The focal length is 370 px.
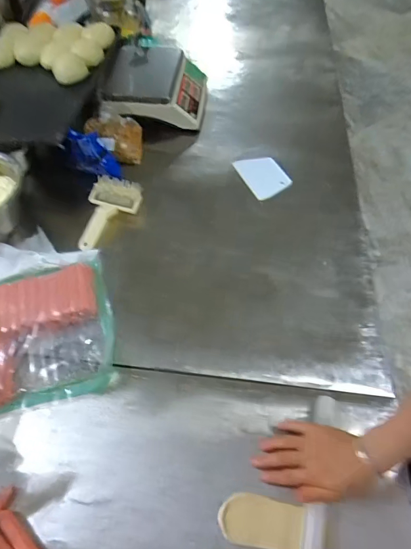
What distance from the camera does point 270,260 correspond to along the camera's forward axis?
77.6 centimetres

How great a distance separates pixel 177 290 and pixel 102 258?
0.184 metres

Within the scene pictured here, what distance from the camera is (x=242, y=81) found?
1.223 meters

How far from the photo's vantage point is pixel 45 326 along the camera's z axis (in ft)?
2.162

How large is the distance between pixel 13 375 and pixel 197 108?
0.876 metres

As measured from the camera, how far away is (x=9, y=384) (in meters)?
0.598

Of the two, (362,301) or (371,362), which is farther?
(362,301)

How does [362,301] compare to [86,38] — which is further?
[86,38]

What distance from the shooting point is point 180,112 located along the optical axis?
1019 mm

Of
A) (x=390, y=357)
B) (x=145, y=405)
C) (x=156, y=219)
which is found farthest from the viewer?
(x=390, y=357)

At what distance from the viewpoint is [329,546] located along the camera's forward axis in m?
0.482

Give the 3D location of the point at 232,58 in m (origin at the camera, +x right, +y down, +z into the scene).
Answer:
(0.085, -0.724, 1.289)

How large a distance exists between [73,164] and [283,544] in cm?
93.1

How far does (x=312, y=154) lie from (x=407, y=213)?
117.4 centimetres

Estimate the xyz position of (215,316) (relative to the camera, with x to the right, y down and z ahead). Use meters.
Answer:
(0.017, 0.079, 0.681)

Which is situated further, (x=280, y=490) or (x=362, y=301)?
(x=362, y=301)

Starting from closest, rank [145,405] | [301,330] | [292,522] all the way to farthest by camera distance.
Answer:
[292,522]
[145,405]
[301,330]

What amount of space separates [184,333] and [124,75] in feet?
2.698

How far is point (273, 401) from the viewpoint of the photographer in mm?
610

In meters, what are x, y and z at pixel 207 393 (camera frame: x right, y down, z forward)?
(0.003, 0.203, 0.614)

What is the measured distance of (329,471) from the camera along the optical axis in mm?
503

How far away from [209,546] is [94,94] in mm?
1124

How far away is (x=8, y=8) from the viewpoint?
4.584 ft
